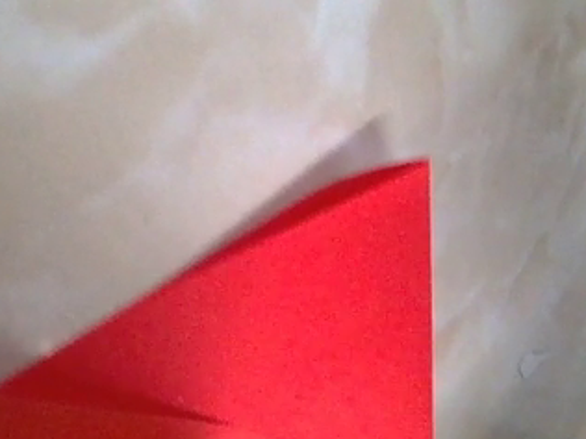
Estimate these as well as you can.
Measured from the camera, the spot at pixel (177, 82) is 7.8 cm away.
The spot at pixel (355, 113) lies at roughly 10.3 cm from the camera.
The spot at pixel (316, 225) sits 9.5 cm from the camera.
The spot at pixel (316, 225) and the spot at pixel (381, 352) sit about 2.7 cm from each other.
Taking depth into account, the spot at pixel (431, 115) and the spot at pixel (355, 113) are 2.0 cm apart.
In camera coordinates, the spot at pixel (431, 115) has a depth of 11.9 cm.
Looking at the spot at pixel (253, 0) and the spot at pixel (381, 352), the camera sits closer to the spot at pixel (253, 0).
